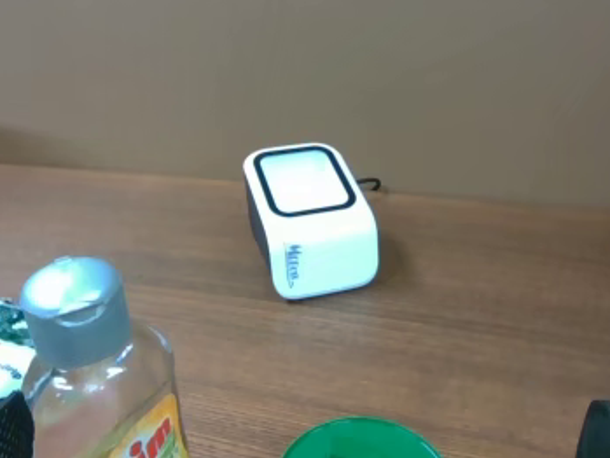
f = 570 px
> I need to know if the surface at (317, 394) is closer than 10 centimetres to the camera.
No.
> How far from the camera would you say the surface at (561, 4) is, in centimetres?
It's about 51.1 centimetres away.
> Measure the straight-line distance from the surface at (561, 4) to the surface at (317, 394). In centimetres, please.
I'd say 41.2 centimetres.
